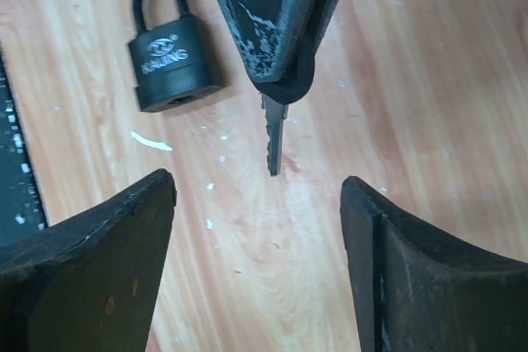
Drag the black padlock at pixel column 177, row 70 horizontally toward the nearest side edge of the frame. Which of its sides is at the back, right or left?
right
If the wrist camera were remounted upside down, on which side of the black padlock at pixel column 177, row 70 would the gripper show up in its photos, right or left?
left
